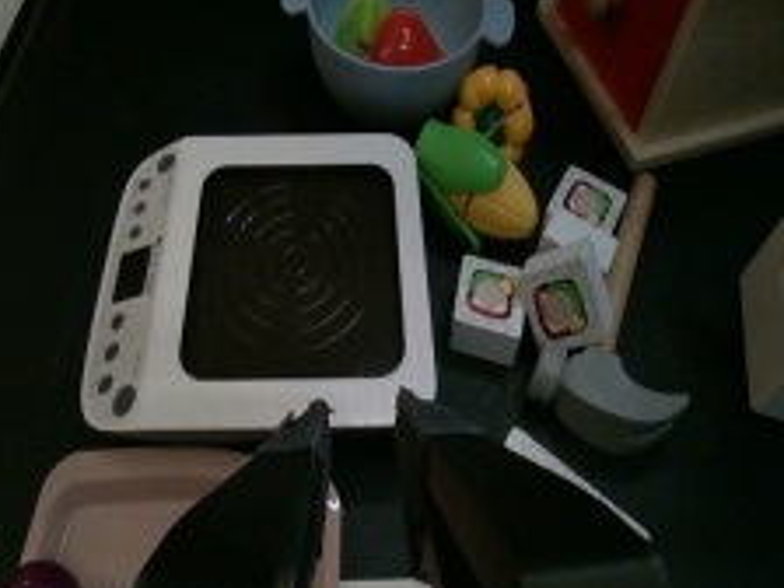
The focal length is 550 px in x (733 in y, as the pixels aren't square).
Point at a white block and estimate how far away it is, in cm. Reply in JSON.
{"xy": [491, 316], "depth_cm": 29.5}
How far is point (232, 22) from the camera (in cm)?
48.6
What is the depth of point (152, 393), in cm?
27.4
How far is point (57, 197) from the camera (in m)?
0.383
